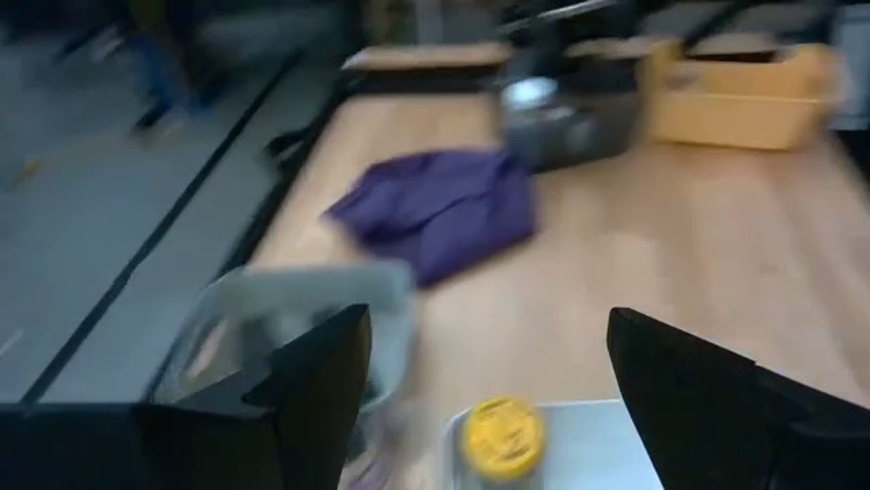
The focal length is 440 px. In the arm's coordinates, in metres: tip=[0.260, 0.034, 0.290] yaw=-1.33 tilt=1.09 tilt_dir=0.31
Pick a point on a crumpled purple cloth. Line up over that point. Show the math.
Crumpled purple cloth: pixel (443, 204)
Going straight down, the gripper lands: below the image
Error right in the image ~ -0.044 m
Error up in the image ~ 0.350 m
Image right, in the arm's axes = (cos(yaw), sin(yaw)) = (cos(-1.33), sin(-1.33)) = (0.238, -0.971)
Image up, in the arm's axes = (-sin(yaw), cos(yaw)) = (0.971, 0.238)
Move = error right * image right + error up * image up = -0.044 * (0.238, -0.971) + 0.350 * (0.971, 0.238) = (0.329, 0.126) m
Target = tip + move = (0.260, 0.034) + (0.329, 0.126) = (0.589, 0.160) m
Distance to move = sqrt(0.329**2 + 0.126**2) = 0.352 m
Lined up to begin with (within 0.02 m)? 0.352 >= 0.02, so no
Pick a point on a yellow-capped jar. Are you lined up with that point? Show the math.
Yellow-capped jar: pixel (500, 433)
Going straight down, the gripper lands: below the image
Error right in the image ~ 0.003 m
Error up in the image ~ 0.037 m
Image right, in the arm's axes = (cos(yaw), sin(yaw)) = (cos(-1.33), sin(-1.33)) = (0.238, -0.971)
Image up, in the arm's axes = (-sin(yaw), cos(yaw)) = (0.971, 0.238)
Move = error right * image right + error up * image up = 0.003 * (0.238, -0.971) + 0.037 * (0.971, 0.238) = (0.037, 0.006) m
Target = tip + move = (0.260, 0.034) + (0.037, 0.006) = (0.297, 0.040) m
Distance to move = sqrt(0.037**2 + 0.006**2) = 0.037 m
Lined up (within 0.02 m)? 0.037 >= 0.02, so no
